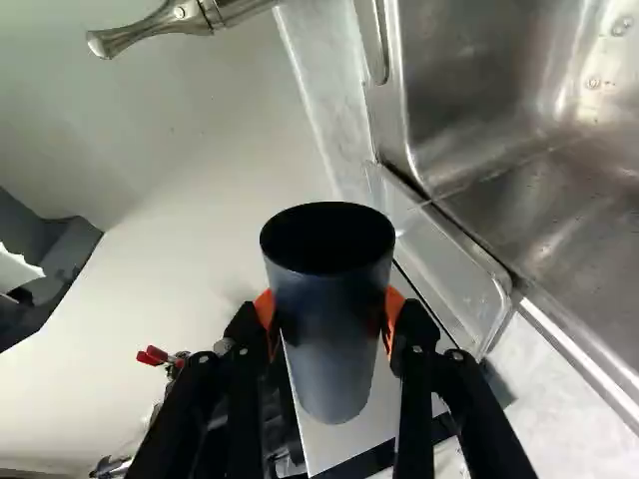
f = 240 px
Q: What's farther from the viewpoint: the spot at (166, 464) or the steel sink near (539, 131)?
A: The steel sink near (539, 131), it's more distant.
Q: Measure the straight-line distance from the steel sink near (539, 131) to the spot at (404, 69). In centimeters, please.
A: Close to 20.9 centimeters.
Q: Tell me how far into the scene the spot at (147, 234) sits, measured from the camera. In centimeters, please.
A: It's roughly 46.2 centimeters from the lens.
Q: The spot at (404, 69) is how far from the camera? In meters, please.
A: Somewhere near 0.270 meters.
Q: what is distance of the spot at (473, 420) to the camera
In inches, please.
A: Approximately 3.7 inches.
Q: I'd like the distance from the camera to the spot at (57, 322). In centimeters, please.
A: It's about 52.9 centimeters away.
